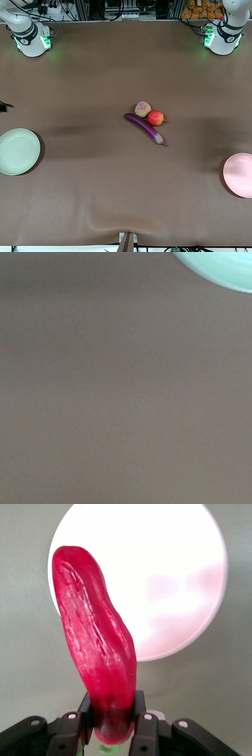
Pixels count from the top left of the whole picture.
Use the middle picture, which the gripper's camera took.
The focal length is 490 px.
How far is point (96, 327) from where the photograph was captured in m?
0.499

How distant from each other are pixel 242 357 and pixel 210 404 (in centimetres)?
6.7

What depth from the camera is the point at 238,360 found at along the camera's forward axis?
1.629 ft

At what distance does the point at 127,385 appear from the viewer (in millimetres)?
531

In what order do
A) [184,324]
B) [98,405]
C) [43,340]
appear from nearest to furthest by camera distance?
[184,324], [43,340], [98,405]

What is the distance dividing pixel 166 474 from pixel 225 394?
0.133 meters

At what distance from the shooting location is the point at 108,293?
477 mm

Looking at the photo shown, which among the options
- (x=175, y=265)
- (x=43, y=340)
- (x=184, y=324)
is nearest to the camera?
(x=175, y=265)

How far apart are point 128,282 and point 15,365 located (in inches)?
6.15

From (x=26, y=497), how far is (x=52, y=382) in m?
0.178

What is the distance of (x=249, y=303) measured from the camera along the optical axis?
0.461m

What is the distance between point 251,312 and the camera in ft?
1.529

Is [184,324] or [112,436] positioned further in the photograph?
[112,436]

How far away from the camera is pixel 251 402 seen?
52.1 cm

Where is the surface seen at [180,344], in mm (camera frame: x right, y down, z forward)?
(56, -34, 496)

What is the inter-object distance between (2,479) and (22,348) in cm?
19.0

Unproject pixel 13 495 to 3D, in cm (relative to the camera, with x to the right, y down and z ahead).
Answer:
(-13.7, 14.5, 64.1)

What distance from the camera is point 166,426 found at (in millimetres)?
553

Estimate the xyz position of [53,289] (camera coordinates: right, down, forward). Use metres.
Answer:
(-0.069, -0.087, 0.484)

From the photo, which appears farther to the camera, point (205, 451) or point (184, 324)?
point (205, 451)

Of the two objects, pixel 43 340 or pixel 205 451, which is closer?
pixel 43 340

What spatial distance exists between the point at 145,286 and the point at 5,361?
174mm

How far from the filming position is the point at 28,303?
0.496 m
